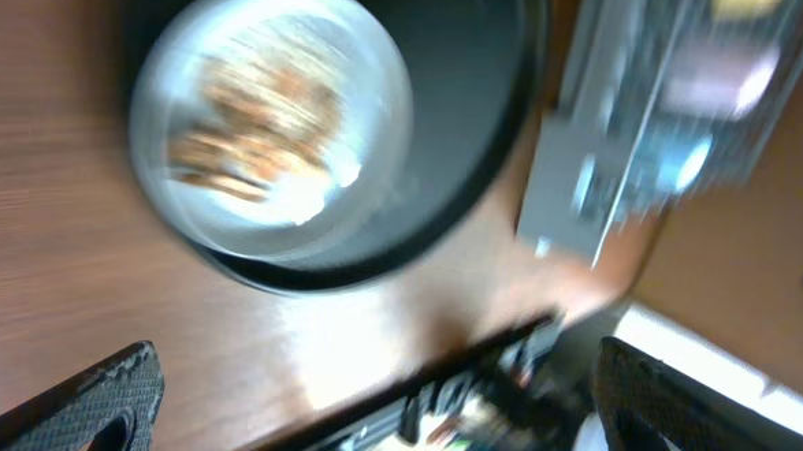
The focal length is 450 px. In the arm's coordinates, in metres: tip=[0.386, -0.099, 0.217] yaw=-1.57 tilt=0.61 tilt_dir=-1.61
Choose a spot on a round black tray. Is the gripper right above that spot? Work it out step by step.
Round black tray: pixel (458, 8)
Going straight down, the gripper lands at: (162, 121)
Error right in the picture ≈ 0.233 m
Error up in the picture ≈ 0.051 m
Picture right, in the arm's axes = (cos(yaw), sin(yaw)) = (cos(-1.57), sin(-1.57)) = (0.001, -1.000)
Picture up, in the arm's axes = (-sin(yaw), cos(yaw)) = (1.000, 0.001)
Move = error right * picture right + error up * picture up = 0.233 * (0.001, -1.000) + 0.051 * (1.000, 0.001) = (0.051, -0.233) m
New position = tip + move = (0.386, -0.099) + (0.051, -0.233) = (0.437, -0.332) m
Length of the move = sqrt(0.051^2 + (-0.233)^2) = 0.239 m
Lined up (within 0.02 m)? 0.239 >= 0.02, so no
